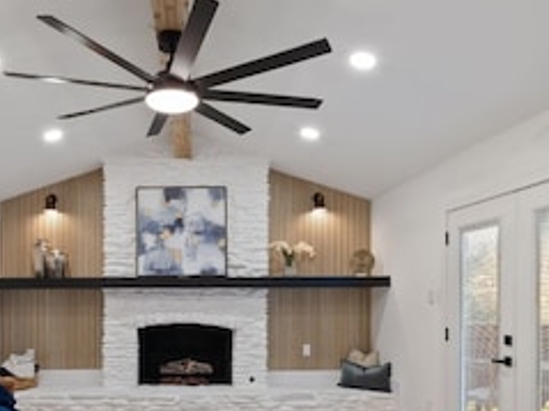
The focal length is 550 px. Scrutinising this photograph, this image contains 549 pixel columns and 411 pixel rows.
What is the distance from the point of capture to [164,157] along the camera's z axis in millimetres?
6373

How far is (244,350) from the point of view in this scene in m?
6.11

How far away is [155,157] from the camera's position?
20.8ft

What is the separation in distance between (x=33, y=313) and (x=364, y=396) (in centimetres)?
389

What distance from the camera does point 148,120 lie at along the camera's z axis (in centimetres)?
540

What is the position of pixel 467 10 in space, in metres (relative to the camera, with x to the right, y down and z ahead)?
(0.87, -0.89, 3.01)

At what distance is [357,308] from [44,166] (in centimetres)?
396

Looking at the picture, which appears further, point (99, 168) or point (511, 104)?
point (99, 168)

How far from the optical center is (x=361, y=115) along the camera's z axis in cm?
460

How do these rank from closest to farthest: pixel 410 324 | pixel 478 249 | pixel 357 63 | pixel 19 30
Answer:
pixel 19 30 < pixel 357 63 < pixel 478 249 < pixel 410 324

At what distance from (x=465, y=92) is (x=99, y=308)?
4.41m

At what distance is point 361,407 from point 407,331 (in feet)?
3.03

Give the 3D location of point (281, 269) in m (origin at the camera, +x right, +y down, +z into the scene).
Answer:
(0.01, 0.81, 6.53)

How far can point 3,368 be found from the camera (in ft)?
18.2

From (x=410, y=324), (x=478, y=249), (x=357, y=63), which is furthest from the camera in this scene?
(x=410, y=324)

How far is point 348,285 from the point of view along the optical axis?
6.14 m

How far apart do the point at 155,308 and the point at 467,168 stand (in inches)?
136

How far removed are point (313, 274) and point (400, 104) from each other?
2968mm

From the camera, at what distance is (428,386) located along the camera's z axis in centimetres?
513

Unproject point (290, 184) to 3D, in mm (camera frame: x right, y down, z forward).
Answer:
(106, -183, 6854)

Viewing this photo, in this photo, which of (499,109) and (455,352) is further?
(455,352)

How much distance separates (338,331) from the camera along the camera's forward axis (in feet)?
21.7

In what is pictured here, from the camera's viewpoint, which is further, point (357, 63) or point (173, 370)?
point (173, 370)
